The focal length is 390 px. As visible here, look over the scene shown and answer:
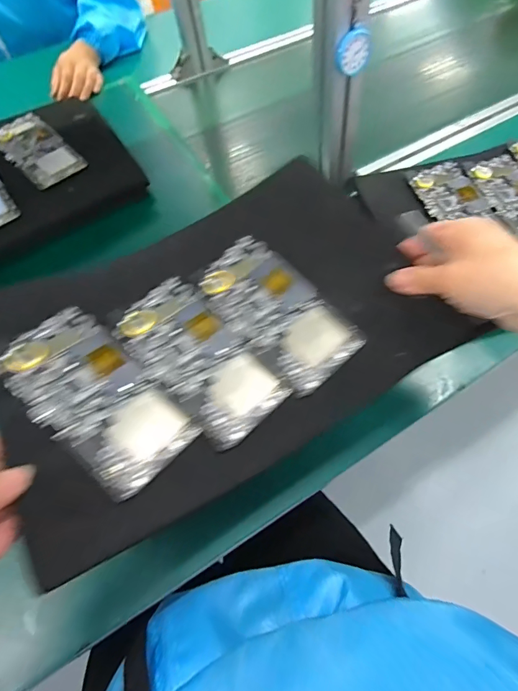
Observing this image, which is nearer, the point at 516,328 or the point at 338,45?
the point at 516,328

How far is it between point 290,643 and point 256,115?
734mm

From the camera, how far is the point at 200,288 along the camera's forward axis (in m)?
0.362

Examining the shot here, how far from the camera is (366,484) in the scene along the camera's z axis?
1158 mm

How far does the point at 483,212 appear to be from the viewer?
0.453 meters

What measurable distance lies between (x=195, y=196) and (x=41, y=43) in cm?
61.5

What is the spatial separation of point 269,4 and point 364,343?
0.991 m

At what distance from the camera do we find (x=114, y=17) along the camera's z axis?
2.480 feet

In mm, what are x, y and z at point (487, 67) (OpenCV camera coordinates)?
(465, -566, 725)

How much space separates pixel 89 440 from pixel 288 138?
2.002 ft

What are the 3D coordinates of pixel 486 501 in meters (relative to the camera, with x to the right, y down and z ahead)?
(0.570, 0.385, 0.976)

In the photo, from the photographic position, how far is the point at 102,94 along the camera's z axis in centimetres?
68.4

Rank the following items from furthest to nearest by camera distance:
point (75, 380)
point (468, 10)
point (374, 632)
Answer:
point (468, 10)
point (75, 380)
point (374, 632)

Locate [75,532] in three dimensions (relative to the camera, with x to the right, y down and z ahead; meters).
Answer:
(-0.110, 0.111, 0.252)

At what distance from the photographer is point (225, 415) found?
30.6cm

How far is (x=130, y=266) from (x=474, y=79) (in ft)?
2.609

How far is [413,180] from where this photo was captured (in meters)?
0.483

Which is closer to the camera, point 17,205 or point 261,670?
point 261,670

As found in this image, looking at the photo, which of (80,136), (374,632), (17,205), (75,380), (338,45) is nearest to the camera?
(374,632)

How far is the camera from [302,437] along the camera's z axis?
30.2 centimetres

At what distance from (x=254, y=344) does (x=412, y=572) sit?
831 millimetres

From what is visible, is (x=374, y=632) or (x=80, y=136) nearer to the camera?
(x=374, y=632)

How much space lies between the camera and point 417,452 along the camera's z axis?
3.723ft
